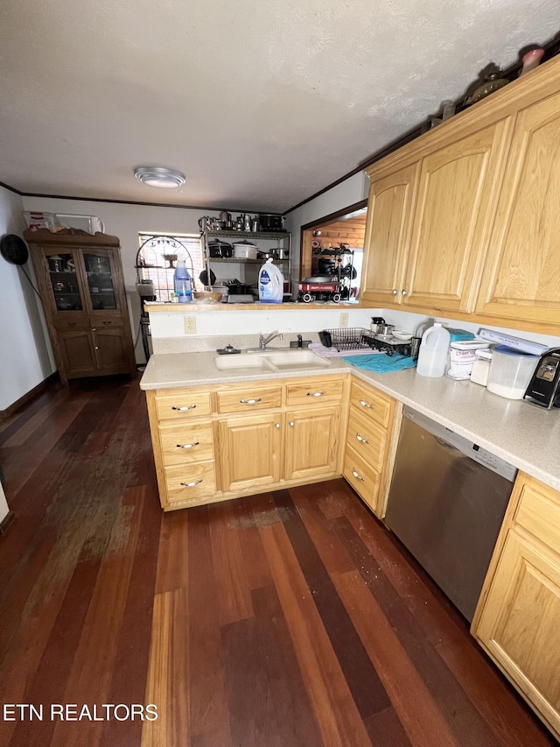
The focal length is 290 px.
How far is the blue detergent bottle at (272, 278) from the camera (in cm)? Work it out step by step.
Endpoints: (270, 257), (270, 303)
Physical size: about 33.2 cm
Apparent size = 303 - 257 = 46 px
Depth = focal length * physical size / apparent size = 290 * 33.2 / 46 = 209.3 cm
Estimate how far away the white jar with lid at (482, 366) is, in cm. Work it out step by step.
Endpoints: (484, 350), (477, 384)
Physical size: about 18.3 cm
Apparent size = sqrt((484 - 477)^2 + (384 - 350)^2) = 35 px
Depth = focal length * physical size / apparent size = 290 * 18.3 / 35 = 151.6 cm
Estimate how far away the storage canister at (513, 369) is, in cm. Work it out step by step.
Endpoints: (517, 350), (504, 398)
Physical size: about 22.9 cm
Apparent size = sqrt((517 - 504)^2 + (398 - 350)^2) = 50 px
Depth = focal length * physical size / apparent size = 290 * 22.9 / 50 = 132.8 cm
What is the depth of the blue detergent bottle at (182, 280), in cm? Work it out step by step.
Endpoints: (181, 259), (184, 303)
Physical size: about 30.5 cm
Apparent size = sqrt((184 - 181)^2 + (303 - 259)^2) = 44 px
Depth = focal length * physical size / apparent size = 290 * 30.5 / 44 = 201.0 cm
